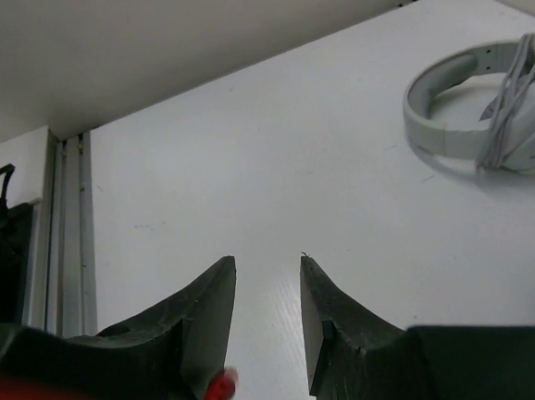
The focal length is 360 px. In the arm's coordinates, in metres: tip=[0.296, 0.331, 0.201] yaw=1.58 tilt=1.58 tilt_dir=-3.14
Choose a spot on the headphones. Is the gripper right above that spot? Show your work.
Headphones: pixel (519, 134)
Going straight down, the gripper lands at: (317, 391)
Offset right in the image: about 0.202 m
Offset up in the image: about 0.186 m
Image right, in the arm's axes = (cos(yaw), sin(yaw)) = (cos(1.58), sin(1.58)) = (-0.009, 1.000)
Image up, in the arm's axes = (-sin(yaw), cos(yaw)) = (-1.000, -0.009)
Move = offset right * image right + offset up * image up = 0.202 * (-0.009, 1.000) + 0.186 * (-1.000, -0.009) = (-0.188, 0.200) m
Goal = tip + move = (0.296, 0.331) + (-0.188, 0.200) = (0.108, 0.531) m
Length of the move = sqrt((-0.188)^2 + 0.200^2) = 0.274 m
Lined up (within 0.02 m)? 0.274 >= 0.02, so no
